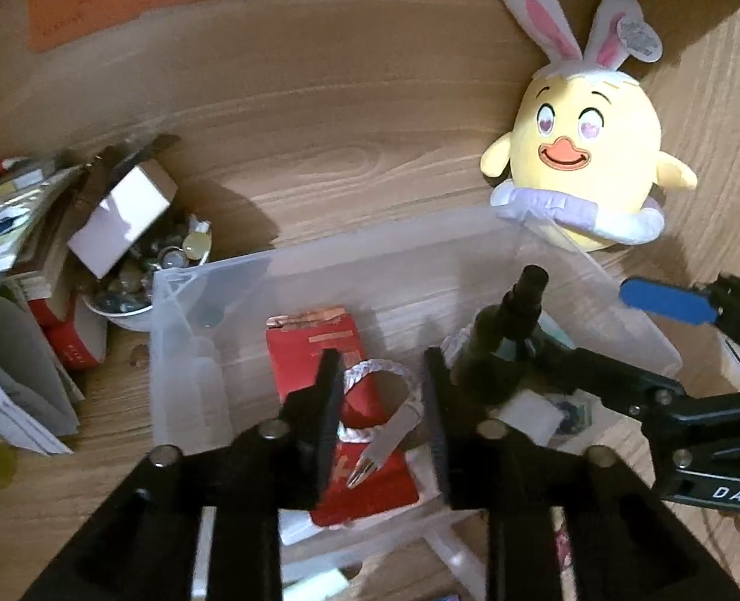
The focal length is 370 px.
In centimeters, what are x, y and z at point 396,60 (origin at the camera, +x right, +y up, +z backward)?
(2.0, 19.6, -25.5)

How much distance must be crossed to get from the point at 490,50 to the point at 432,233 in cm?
20.6

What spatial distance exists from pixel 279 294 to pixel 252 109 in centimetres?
14.4

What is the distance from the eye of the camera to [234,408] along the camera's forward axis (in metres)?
0.213

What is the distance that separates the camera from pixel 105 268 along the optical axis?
191 mm

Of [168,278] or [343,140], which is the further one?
[343,140]

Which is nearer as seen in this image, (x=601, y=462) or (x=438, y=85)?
(x=601, y=462)

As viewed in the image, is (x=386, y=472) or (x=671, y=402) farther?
(x=386, y=472)

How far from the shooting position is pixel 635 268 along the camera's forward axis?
31.2 centimetres

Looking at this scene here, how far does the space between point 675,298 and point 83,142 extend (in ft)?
1.295

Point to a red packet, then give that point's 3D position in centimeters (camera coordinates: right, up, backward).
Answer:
(295, 357), at (-4.3, -3.3, -20.8)

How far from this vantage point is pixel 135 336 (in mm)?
241

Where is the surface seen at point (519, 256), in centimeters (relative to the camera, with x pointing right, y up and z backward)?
(11.8, 3.3, -27.3)

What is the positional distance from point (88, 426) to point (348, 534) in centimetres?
18.7

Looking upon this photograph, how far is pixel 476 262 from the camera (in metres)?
0.276

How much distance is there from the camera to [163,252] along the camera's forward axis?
216 mm

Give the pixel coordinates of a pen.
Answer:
(384, 446)

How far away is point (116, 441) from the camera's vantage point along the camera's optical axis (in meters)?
0.187

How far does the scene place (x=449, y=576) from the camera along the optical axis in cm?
15.0
